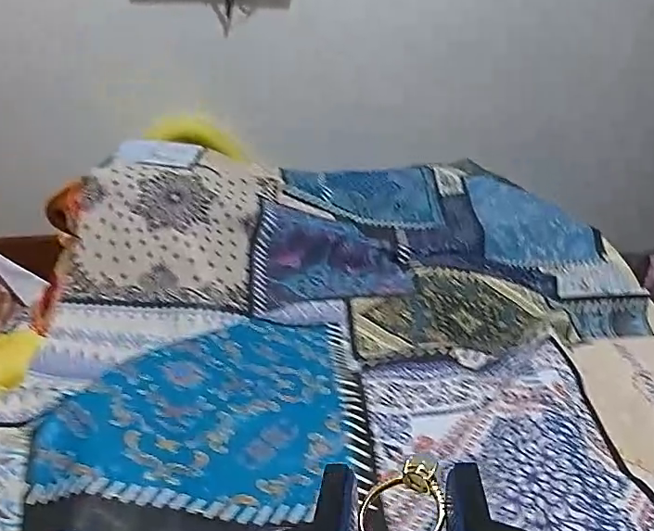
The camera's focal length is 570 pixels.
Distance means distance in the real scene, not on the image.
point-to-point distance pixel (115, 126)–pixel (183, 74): 23 cm.
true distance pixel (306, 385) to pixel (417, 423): 9 cm.
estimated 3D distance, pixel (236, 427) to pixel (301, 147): 129 cm.
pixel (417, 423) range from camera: 39 cm.
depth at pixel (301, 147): 159 cm.
